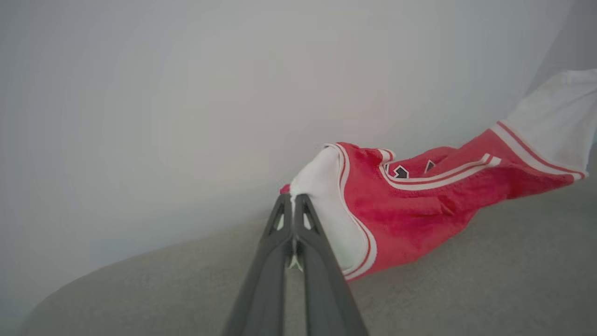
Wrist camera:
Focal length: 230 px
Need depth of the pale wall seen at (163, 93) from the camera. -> 28.2 cm
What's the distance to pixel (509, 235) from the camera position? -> 24.8 cm
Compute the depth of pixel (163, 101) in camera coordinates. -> 28.8 cm
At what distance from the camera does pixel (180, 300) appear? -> 22.8 cm
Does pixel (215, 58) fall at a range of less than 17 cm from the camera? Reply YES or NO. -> NO
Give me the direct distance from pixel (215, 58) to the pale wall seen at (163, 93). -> 8.0 cm
